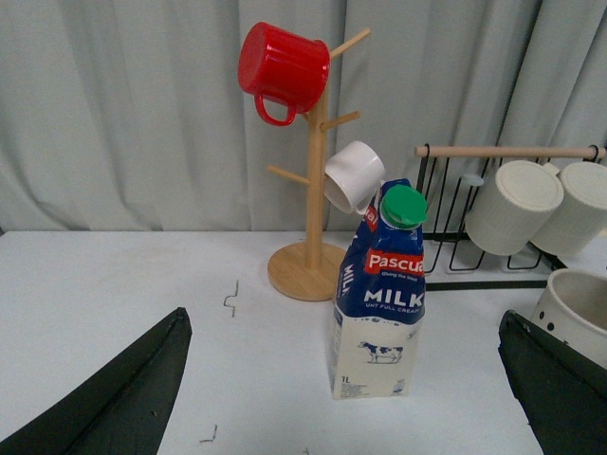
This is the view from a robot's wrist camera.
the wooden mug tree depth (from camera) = 523 mm
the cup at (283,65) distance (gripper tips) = 305 mm
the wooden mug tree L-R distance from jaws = 10 mm to the left
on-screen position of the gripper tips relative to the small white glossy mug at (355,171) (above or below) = below
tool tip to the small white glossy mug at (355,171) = 378 mm
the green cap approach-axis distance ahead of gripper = 162 mm
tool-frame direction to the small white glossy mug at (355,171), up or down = down
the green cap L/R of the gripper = right
